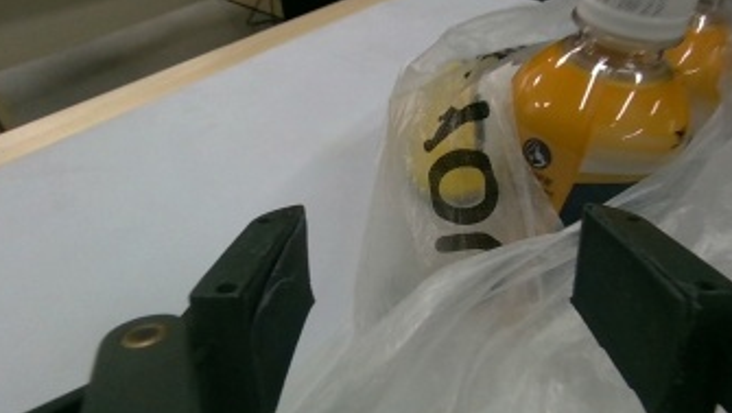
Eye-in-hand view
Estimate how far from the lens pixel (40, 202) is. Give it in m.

0.294 metres

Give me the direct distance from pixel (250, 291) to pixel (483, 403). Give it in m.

0.165 metres

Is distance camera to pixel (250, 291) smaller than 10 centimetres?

Yes

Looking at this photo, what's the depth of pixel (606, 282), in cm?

8.1 centimetres

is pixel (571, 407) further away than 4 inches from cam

Yes

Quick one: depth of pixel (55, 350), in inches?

8.9 inches

